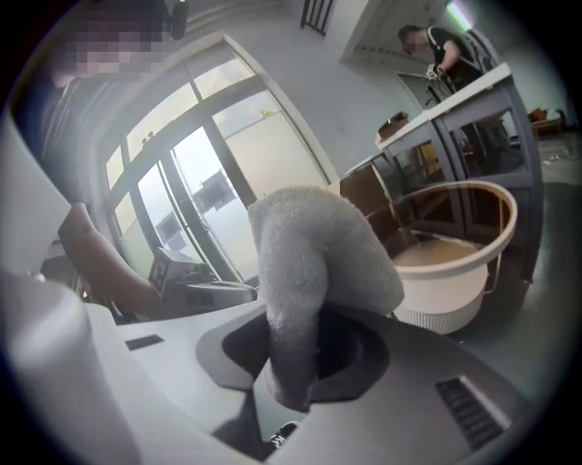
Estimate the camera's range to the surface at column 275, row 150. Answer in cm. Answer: 167.8cm or so.
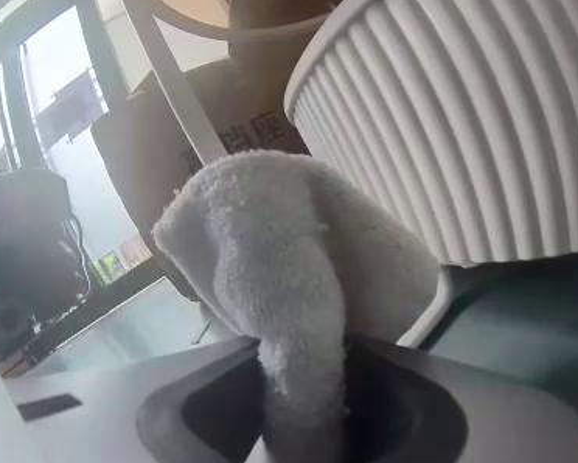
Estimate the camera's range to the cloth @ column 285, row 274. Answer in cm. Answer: 8.2cm or so.
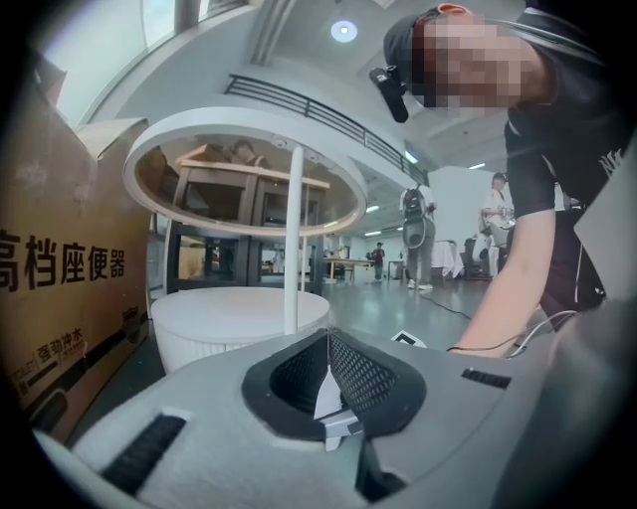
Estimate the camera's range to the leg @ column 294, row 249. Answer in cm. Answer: 13.3cm or so.
